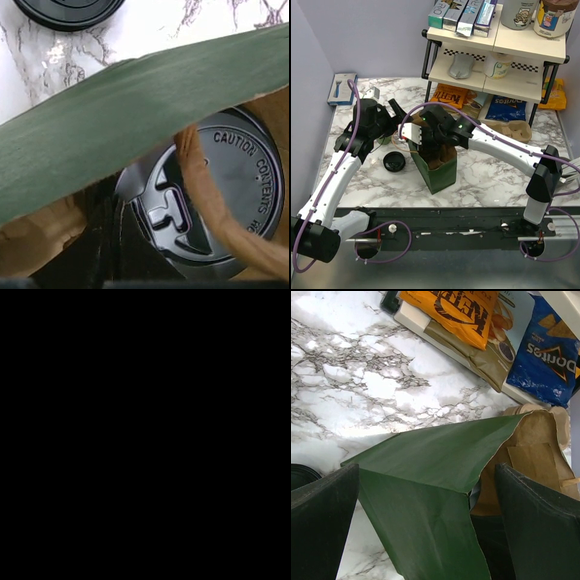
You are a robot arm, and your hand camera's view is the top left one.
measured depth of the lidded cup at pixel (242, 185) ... 16.5 cm.
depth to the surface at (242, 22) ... 35.1 cm.
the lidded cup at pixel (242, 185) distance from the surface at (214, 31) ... 21.4 cm.
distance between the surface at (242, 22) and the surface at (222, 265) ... 25.2 cm.
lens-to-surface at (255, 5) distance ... 35.3 cm.
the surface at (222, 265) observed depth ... 16.7 cm.
